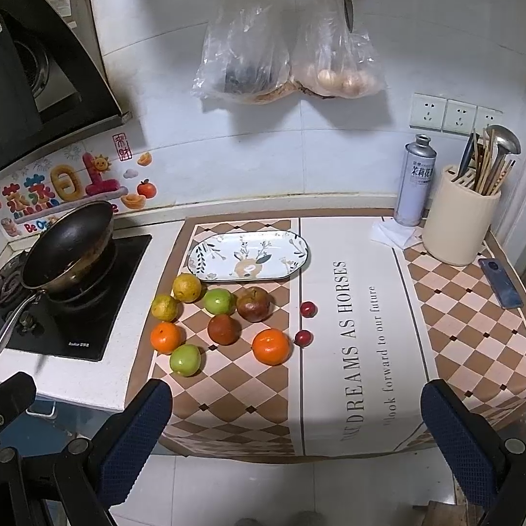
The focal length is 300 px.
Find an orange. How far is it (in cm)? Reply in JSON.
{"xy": [269, 346], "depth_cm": 49.8}
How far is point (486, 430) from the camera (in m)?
0.072
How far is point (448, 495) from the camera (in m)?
0.912
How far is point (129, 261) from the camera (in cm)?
71.3
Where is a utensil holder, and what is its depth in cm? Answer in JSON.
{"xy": [461, 214], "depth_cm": 55.1}
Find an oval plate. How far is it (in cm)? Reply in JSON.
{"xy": [262, 256], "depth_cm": 68.6}
